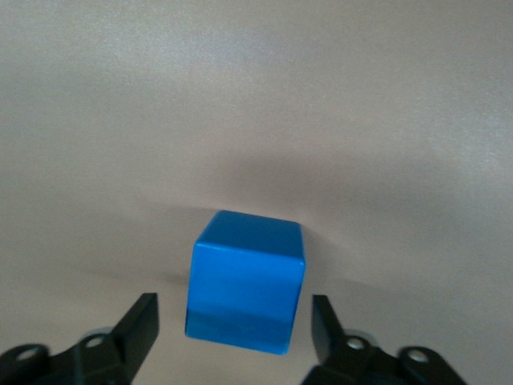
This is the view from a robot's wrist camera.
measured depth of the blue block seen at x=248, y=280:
13 centimetres
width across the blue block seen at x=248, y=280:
5 centimetres
